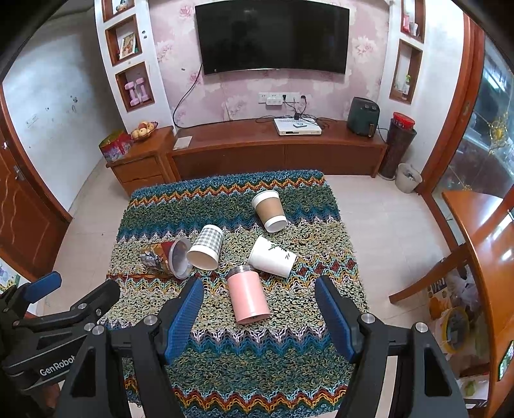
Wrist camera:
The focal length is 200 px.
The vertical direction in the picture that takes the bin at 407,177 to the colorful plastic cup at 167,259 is down.
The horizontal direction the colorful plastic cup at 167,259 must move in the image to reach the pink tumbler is right.
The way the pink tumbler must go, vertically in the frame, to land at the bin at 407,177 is up.
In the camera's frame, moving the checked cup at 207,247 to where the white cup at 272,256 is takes 13.1cm to the right, 1.7cm down and 1.2cm back.
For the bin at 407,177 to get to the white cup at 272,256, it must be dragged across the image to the left.
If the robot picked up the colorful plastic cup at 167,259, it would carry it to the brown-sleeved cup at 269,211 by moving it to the right in the frame.
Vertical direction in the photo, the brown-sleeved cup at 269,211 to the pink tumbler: down.
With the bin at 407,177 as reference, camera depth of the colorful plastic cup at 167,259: closer.
